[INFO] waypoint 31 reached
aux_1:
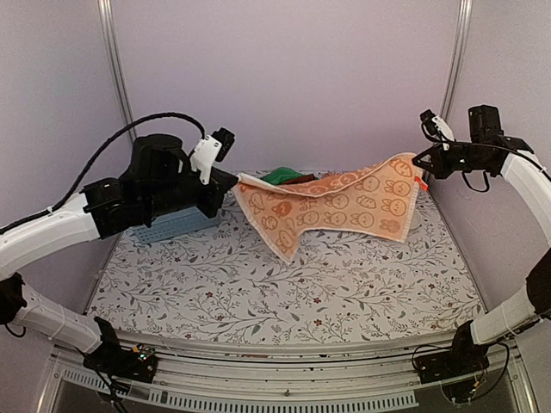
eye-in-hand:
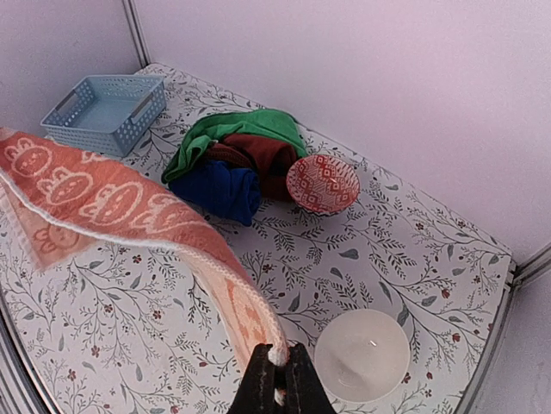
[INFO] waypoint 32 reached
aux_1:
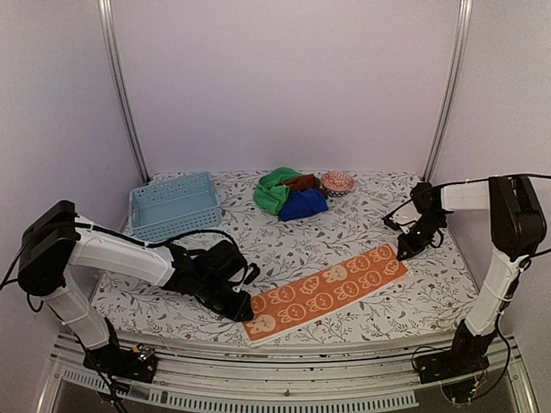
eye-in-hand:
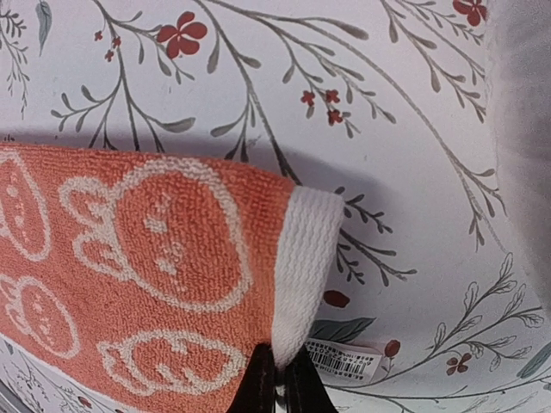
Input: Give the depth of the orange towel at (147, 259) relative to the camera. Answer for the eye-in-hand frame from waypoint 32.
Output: About 8.6 centimeters
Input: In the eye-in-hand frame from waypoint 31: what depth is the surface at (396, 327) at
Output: About 31.8 centimeters
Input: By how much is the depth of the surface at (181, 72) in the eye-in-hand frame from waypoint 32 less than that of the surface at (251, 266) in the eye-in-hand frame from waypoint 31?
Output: 35.8 centimeters
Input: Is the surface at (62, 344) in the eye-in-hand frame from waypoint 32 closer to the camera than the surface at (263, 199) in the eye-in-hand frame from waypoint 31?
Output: Yes
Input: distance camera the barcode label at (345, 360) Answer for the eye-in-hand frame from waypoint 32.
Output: About 9.3 centimeters
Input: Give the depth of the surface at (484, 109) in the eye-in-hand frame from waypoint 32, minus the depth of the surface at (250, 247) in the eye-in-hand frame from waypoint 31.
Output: -38.7 centimeters
